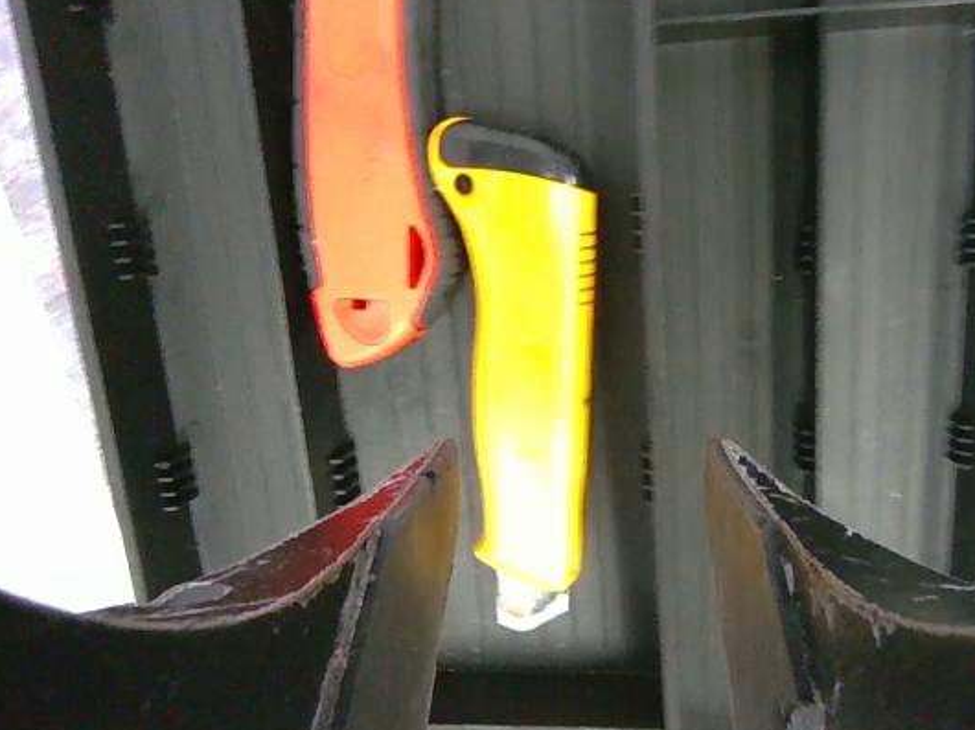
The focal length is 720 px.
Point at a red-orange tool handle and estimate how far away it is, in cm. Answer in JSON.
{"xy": [365, 140], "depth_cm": 17.3}
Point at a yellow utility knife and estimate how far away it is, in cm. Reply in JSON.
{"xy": [528, 379], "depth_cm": 18.5}
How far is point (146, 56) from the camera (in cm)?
19.5
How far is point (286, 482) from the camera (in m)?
0.22
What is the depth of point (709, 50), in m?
0.23
